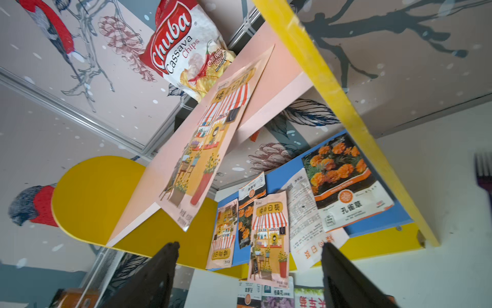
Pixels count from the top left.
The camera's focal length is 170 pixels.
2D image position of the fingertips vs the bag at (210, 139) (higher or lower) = Lower
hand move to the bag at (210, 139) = Left: 1.5 inches; up: 0.9 inches; forward: 3.8 inches
